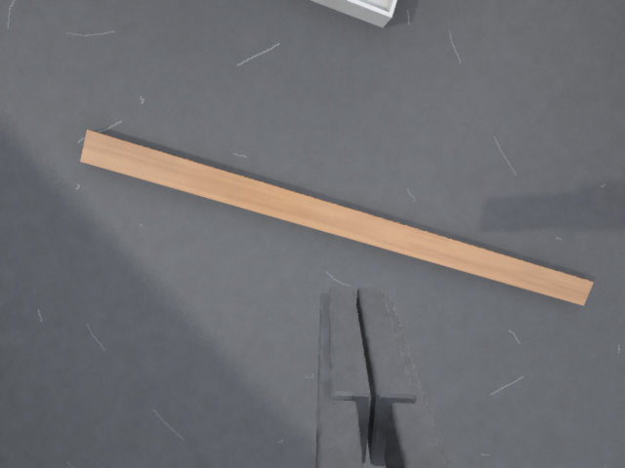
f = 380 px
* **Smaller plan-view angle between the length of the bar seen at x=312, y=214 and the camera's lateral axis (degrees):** 17
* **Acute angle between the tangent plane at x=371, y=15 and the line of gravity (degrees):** 1
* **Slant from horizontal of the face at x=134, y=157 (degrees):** 0
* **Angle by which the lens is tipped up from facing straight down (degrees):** 13
